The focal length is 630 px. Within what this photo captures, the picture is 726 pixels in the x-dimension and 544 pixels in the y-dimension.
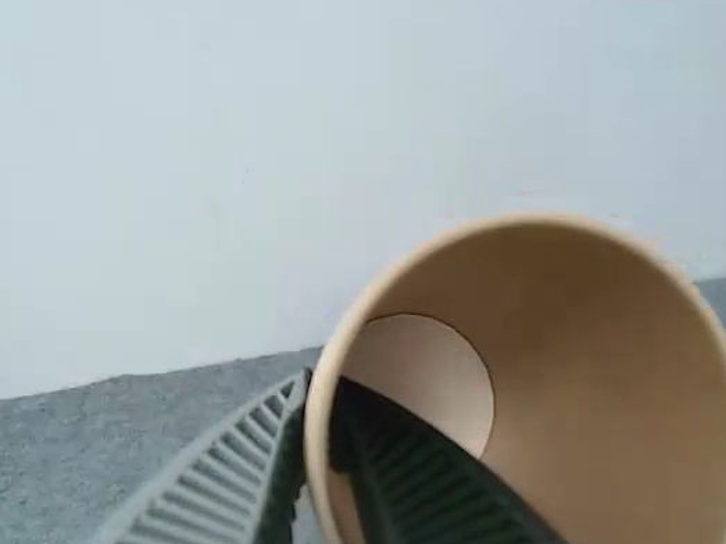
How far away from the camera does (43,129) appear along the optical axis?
0.466m

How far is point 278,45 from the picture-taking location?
19.03 inches

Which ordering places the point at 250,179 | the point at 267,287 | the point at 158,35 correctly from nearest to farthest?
the point at 158,35, the point at 250,179, the point at 267,287

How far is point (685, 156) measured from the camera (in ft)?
2.085

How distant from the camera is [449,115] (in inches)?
21.55

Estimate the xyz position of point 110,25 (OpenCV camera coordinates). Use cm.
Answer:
(-17.8, -17.3, 44.7)

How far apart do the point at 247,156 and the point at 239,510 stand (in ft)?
1.482

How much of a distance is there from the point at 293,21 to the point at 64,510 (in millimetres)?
397

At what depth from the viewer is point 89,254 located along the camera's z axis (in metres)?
0.519

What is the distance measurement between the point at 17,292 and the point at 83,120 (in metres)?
0.158

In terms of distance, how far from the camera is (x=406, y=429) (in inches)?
4.42

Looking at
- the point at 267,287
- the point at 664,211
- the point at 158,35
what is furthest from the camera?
the point at 664,211

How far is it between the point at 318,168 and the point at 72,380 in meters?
0.294

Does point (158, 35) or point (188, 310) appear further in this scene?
point (188, 310)

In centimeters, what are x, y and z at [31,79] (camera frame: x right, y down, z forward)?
(-23.5, -13.6, 44.9)

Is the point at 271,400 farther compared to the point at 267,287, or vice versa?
the point at 267,287

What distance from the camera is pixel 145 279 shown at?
0.542 meters

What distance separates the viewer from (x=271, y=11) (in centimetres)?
47.1

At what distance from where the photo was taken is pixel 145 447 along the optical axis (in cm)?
50.3

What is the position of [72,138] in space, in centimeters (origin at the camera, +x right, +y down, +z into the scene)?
(-21.8, -10.0, 47.5)

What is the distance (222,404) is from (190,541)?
1.569ft

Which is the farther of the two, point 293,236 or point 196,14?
point 293,236

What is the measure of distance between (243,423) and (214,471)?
16 millimetres
